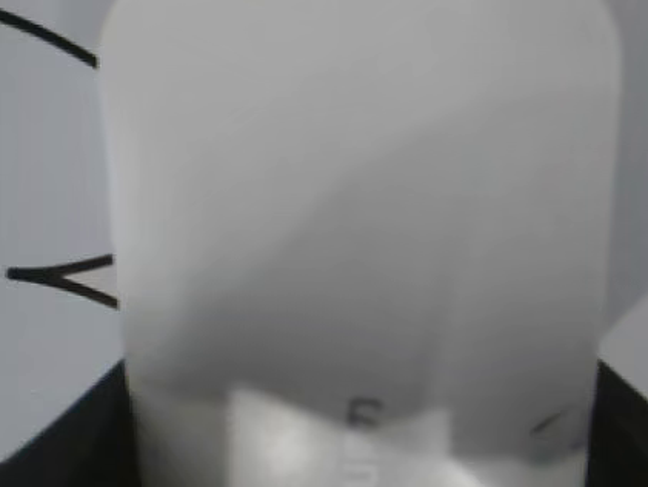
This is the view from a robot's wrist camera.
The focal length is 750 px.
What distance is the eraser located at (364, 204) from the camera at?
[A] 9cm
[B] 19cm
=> A
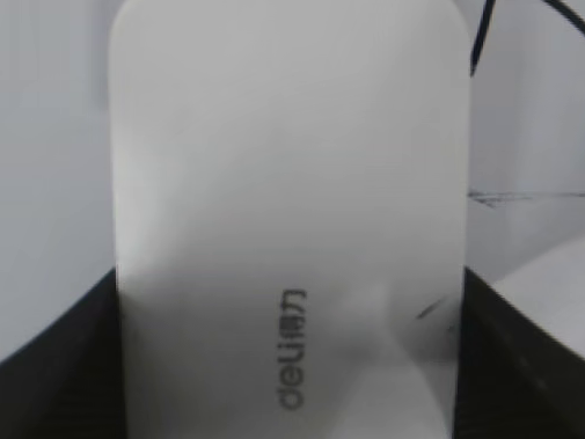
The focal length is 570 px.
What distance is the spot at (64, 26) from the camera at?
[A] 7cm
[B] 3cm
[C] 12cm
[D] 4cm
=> C
